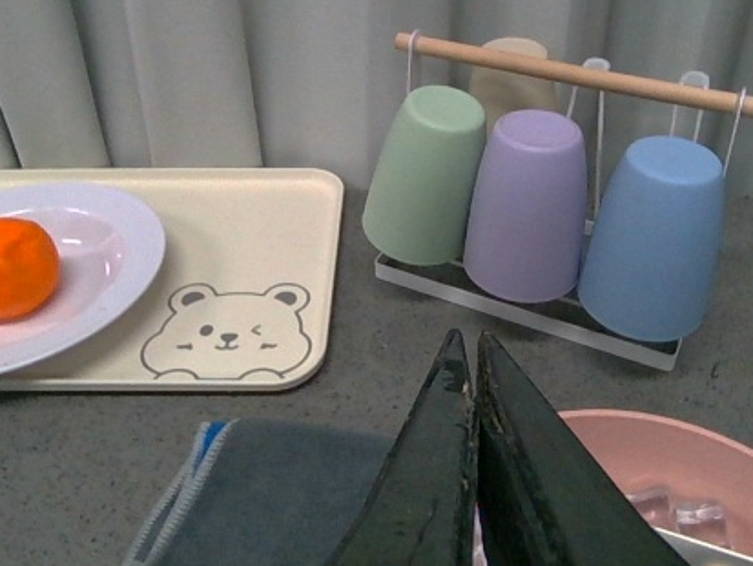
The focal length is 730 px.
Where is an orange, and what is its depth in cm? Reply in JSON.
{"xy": [2, 267], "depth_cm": 47.7}
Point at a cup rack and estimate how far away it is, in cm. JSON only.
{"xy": [562, 318], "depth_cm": 49.0}
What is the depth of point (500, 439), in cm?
7.8
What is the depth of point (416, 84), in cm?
59.0
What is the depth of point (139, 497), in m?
0.39
